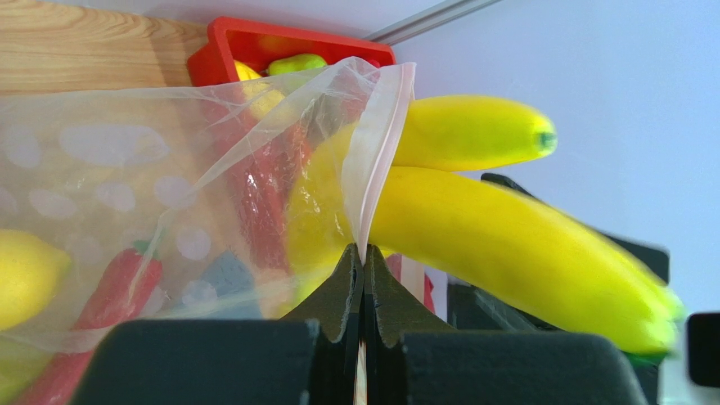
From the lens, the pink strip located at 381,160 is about 126 mm away.
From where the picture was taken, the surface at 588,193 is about 634 mm away.
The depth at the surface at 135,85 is 359 mm.
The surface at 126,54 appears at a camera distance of 356 mm.
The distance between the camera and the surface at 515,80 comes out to 643 mm.
